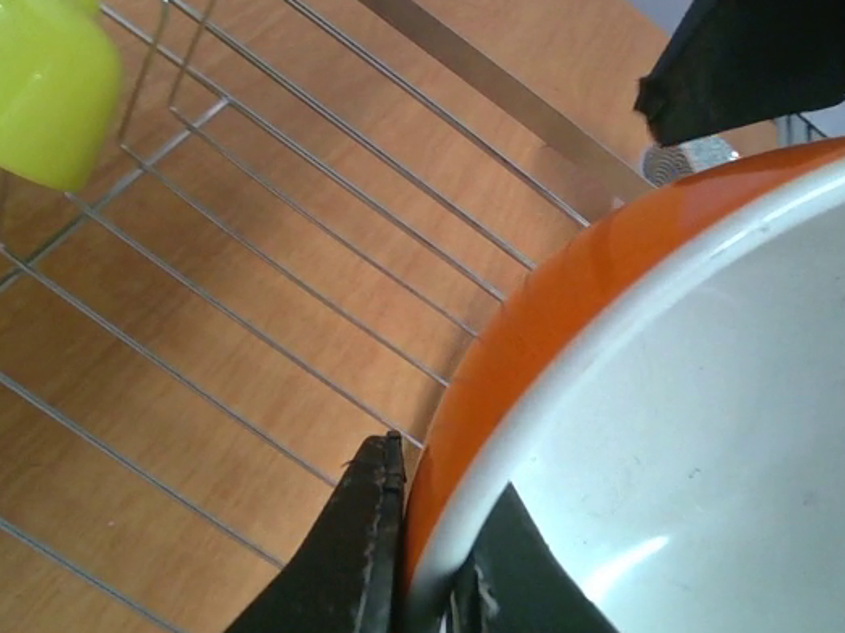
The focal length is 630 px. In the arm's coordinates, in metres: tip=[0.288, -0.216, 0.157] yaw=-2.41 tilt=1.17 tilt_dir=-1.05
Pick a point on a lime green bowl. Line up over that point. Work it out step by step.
Lime green bowl: pixel (15, 67)
Going straight down, the gripper lands at: (425, 472)
Gap right in the image ~ -0.094 m
Gap up in the image ~ 0.099 m
Image right, in the arm's axes = (cos(yaw), sin(yaw)) = (cos(-2.41), sin(-2.41)) = (-0.744, -0.668)
Image up, in the arm's axes = (-sin(yaw), cos(yaw)) = (0.668, -0.744)
Move = gap right * image right + gap up * image up = -0.094 * (-0.744, -0.668) + 0.099 * (0.668, -0.744) = (0.136, -0.011) m
New position = tip + move = (0.288, -0.216) + (0.136, -0.011) = (0.424, -0.227) m
Distance to move = sqrt(0.136**2 + (-0.011)**2) = 0.136 m
Lined up to begin with (within 0.02 m)? 0.136 >= 0.02, so no
